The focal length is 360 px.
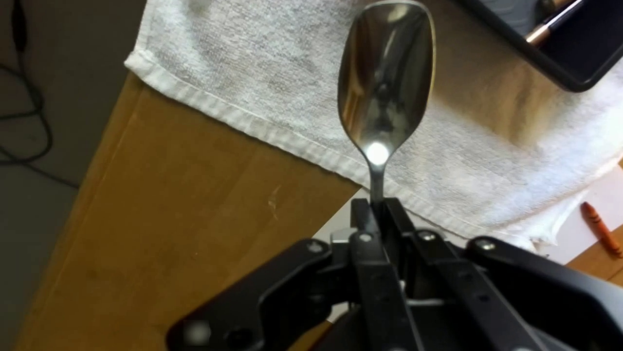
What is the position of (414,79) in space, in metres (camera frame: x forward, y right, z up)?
(0.154, 0.043, 0.043)

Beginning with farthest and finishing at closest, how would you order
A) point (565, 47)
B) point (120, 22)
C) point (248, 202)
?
point (120, 22) > point (248, 202) > point (565, 47)

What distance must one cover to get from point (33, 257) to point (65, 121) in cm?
54.3

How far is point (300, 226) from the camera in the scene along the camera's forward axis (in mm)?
301

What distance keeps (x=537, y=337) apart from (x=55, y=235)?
4.701ft

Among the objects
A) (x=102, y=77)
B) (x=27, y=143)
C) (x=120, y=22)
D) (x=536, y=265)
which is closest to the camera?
(x=536, y=265)

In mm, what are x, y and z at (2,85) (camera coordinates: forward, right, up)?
(952, -829, 247)

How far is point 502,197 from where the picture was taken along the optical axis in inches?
11.83

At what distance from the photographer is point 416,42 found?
149mm

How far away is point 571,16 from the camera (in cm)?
22.5

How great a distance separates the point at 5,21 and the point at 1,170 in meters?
0.438

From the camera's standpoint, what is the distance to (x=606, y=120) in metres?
0.273

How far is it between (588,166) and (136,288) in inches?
15.63

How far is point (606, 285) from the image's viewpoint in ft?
0.327

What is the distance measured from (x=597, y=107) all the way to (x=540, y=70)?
0.336 feet

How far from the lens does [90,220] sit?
0.930ft

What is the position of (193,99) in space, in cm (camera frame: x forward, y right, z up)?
(24.3, -8.2, 5.4)

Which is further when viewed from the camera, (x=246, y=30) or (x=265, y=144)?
(x=265, y=144)

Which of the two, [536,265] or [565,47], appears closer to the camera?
[536,265]

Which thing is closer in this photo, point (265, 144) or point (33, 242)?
point (265, 144)

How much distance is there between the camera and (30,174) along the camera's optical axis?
1.074 m

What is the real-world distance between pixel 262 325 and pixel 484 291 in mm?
57

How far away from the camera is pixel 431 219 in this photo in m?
0.306
